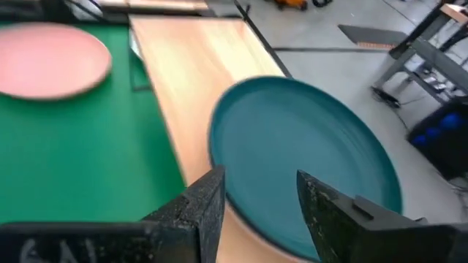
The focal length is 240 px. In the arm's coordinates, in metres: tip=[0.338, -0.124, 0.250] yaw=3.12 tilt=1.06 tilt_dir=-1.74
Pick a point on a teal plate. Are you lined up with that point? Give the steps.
Teal plate: pixel (285, 130)
Spot straight below the gripper: below the picture
Error right in the picture ≈ 0.070 m
Error up in the picture ≈ 0.113 m
Picture right, in the arm's axes = (cos(yaw), sin(yaw)) = (cos(3.12), sin(3.12)) = (-1.000, 0.022)
Picture up, in the arm's axes = (-sin(yaw), cos(yaw)) = (-0.022, -1.000)
Move = error right * picture right + error up * picture up = 0.070 * (-1.000, 0.022) + 0.113 * (-0.022, -1.000) = (-0.072, -0.111) m
Goal = tip + move = (0.338, -0.124) + (-0.072, -0.111) = (0.266, -0.235) m
Length of the move = sqrt((-0.072)^2 + (-0.111)^2) = 0.132 m
Lined up (within 0.02 m)? 0.132 >= 0.02, so no
